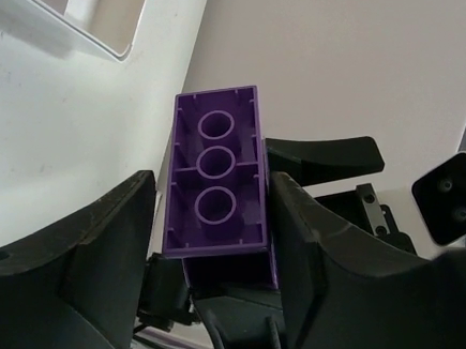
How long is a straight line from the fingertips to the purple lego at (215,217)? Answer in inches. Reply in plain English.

The distance separating the purple lego at (215,217) from the fingertips is 0.7 inches.

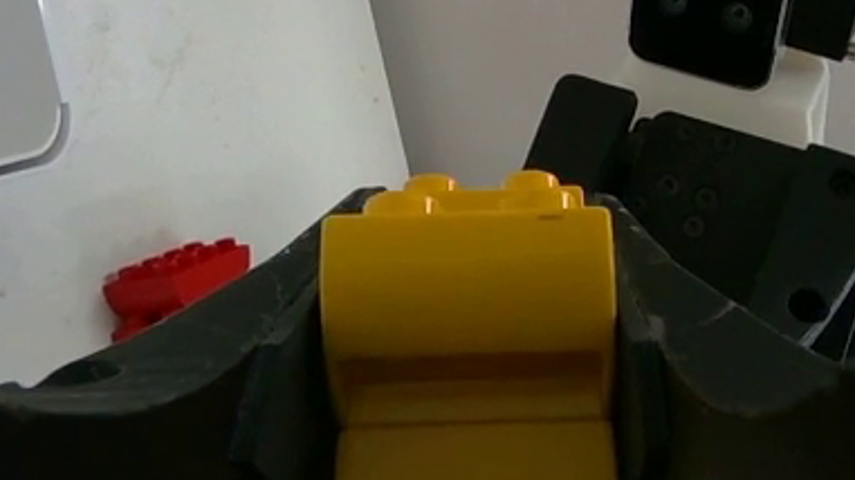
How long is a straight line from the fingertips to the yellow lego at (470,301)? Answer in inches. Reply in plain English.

The distance separating the yellow lego at (470,301) from the fingertips is 2.1 inches.

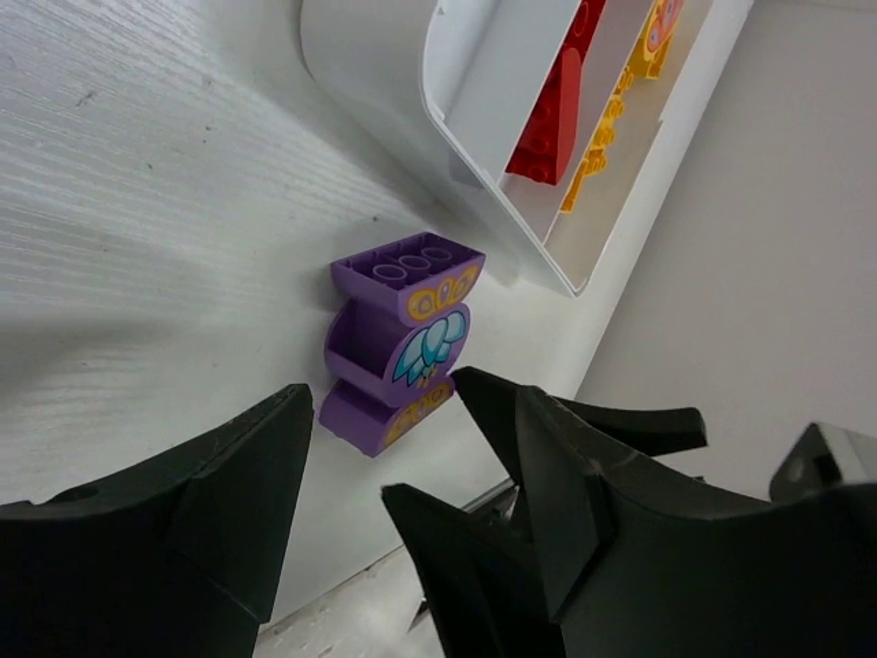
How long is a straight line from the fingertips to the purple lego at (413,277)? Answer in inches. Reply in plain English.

The distance separating the purple lego at (413,277) from the fingertips is 2.7 inches.

